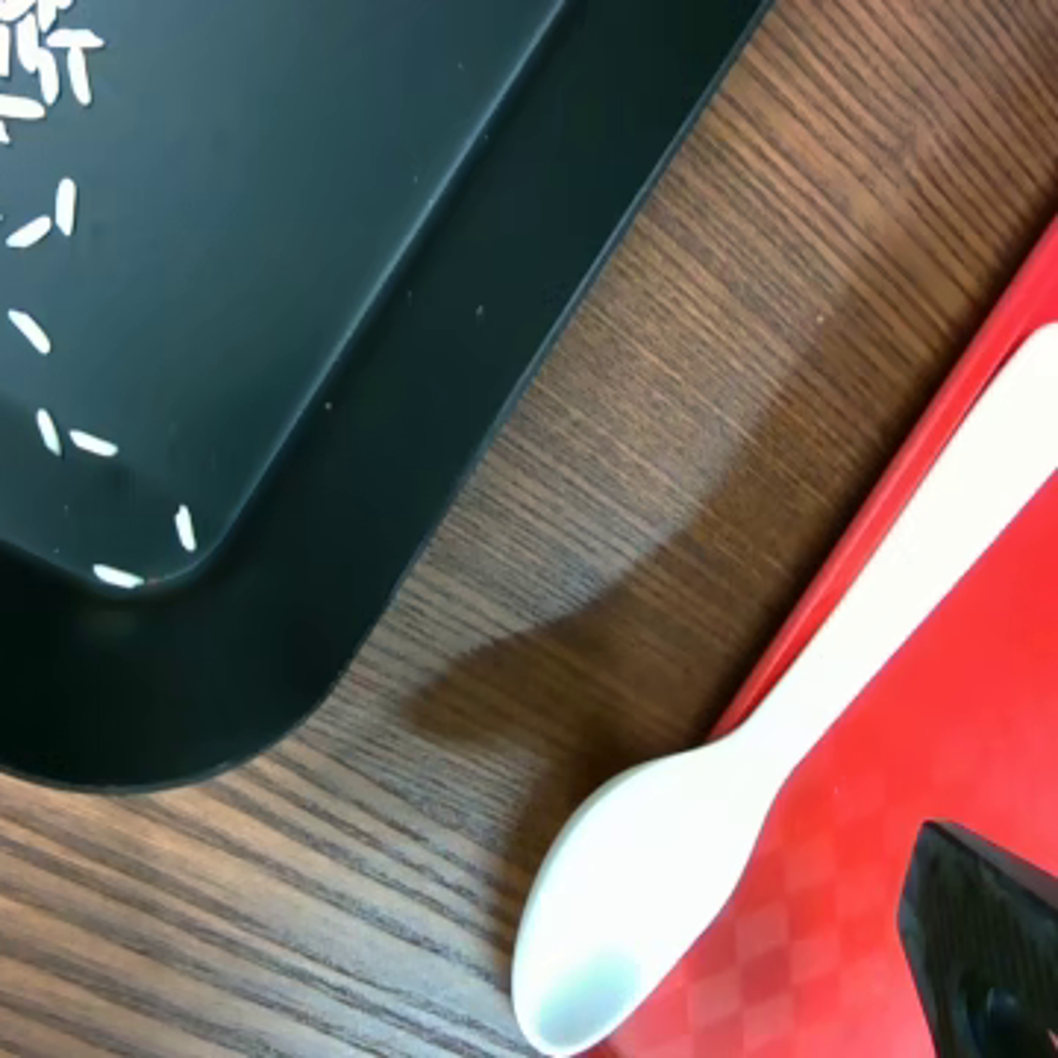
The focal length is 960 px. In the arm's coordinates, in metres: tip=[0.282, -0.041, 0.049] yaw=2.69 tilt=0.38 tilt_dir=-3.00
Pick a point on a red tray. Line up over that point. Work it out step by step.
Red tray: at (1038, 724)
Going straight down, the gripper lands at: (320, 651)
Offset right in the picture ≈ 0.157 m
Offset up in the picture ≈ -0.034 m
Picture right, in the arm's axes = (cos(yaw), sin(yaw)) = (cos(2.69), sin(2.69)) = (-0.900, 0.436)
Picture up, in the arm's axes = (-sin(yaw), cos(yaw)) = (-0.436, -0.900)
Move = offset right * picture right + offset up * picture up = 0.157 * (-0.900, 0.436) + (-0.034) * (-0.436, -0.900) = (-0.126, 0.099) m
Target = tip + move = (0.282, -0.041) + (-0.126, 0.099) = (0.156, 0.058) m
Length of the move = sqrt((-0.126)^2 + 0.099^2) = 0.160 m
Lined up before moving (within 0.02 m)? 0.160 >= 0.02, so no
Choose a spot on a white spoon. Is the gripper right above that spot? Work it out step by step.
White spoon: at (645, 862)
Going straight down, the gripper lands at: (320, 651)
Offset right in the picture ≈ 0.056 m
Offset up in the picture ≈ -0.042 m
Picture right, in the arm's axes = (cos(yaw), sin(yaw)) = (cos(2.69), sin(2.69)) = (-0.900, 0.436)
Picture up, in the arm's axes = (-sin(yaw), cos(yaw)) = (-0.436, -0.900)
Move = offset right * picture right + offset up * picture up = 0.056 * (-0.900, 0.436) + (-0.042) * (-0.436, -0.900) = (-0.032, 0.062) m
Target = tip + move = (0.282, -0.041) + (-0.032, 0.062) = (0.250, 0.021) m
Length of the move = sqrt((-0.032)^2 + 0.062^2) = 0.070 m
Lined up (within 0.02 m)? 0.070 >= 0.02, so no
